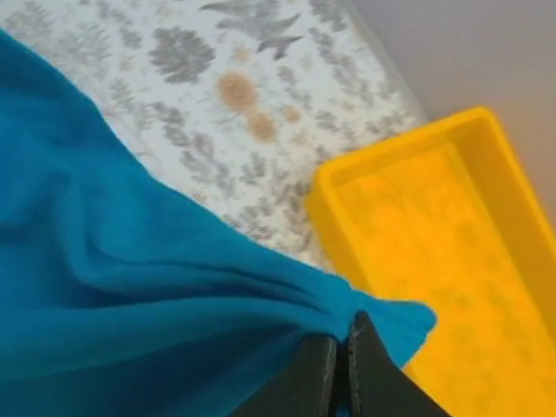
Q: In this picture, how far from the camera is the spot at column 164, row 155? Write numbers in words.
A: Five hundred sixty-four millimetres
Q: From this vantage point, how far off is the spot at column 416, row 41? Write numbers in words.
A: Seven hundred two millimetres
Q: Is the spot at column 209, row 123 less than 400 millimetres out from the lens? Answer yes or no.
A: No
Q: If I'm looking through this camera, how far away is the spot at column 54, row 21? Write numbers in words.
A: Five hundred sixty-two millimetres
